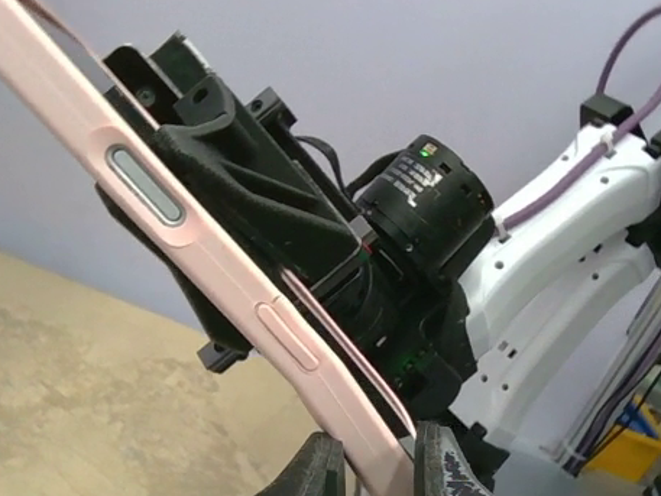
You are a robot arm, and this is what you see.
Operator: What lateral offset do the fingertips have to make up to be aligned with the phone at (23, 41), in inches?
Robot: 2.5 left
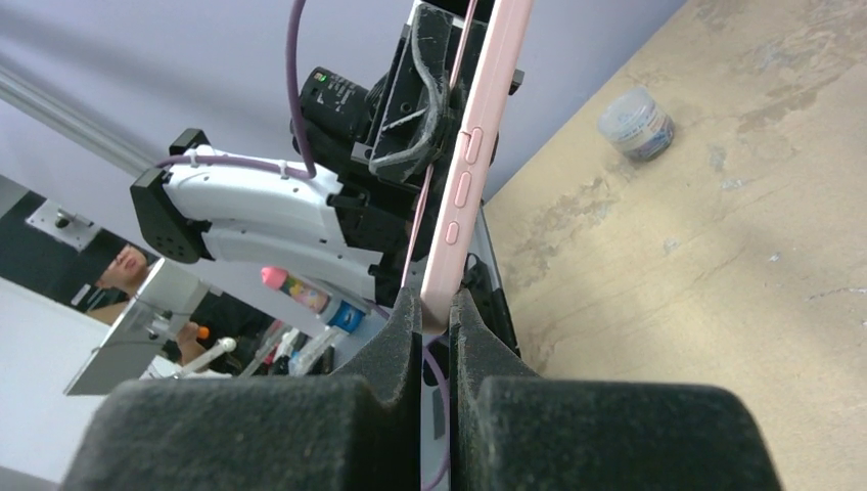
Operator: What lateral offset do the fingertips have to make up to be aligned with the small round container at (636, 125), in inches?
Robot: 7.7 right
